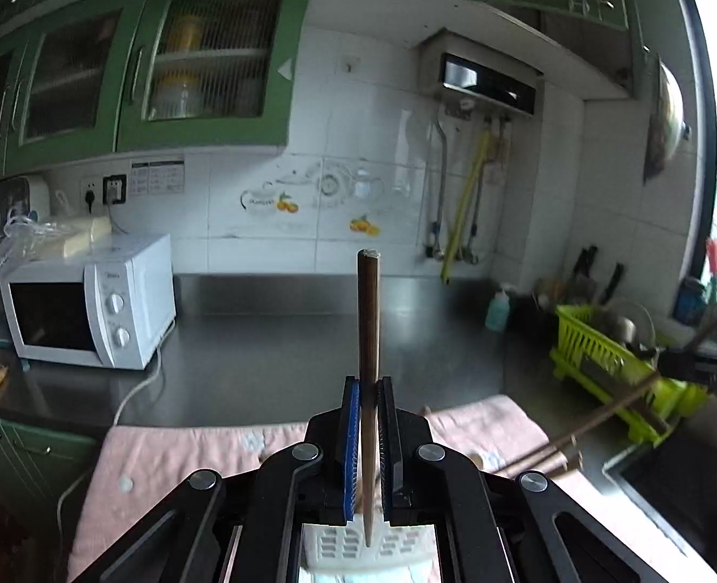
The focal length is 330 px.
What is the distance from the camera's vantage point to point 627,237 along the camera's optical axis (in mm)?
798

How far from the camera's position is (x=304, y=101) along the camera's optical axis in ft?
2.735

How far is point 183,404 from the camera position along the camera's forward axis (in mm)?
541

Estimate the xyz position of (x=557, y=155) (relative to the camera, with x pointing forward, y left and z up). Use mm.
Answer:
(919, -673, 471)

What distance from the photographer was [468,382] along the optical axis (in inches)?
28.70

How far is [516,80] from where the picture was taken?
30.08 inches

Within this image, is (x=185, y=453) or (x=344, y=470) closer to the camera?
(x=344, y=470)

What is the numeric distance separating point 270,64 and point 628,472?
106.2cm

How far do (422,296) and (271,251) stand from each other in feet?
1.714

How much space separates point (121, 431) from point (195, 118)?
579 millimetres

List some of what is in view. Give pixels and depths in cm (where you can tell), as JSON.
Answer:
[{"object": "white slotted utensil holder", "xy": [350, 547], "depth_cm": 25.9}, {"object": "dark brown chopstick", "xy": [369, 321], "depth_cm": 11.0}, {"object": "sink", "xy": [691, 488]}]

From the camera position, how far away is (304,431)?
0.516 meters

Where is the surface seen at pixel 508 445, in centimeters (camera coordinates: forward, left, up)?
(50.6, -26.7, -27.4)

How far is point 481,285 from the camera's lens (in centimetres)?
117.8

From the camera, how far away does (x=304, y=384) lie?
0.664 meters

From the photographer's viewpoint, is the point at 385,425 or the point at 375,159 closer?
the point at 385,425

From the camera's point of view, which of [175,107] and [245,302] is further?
[245,302]

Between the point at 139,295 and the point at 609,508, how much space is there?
97.2 centimetres
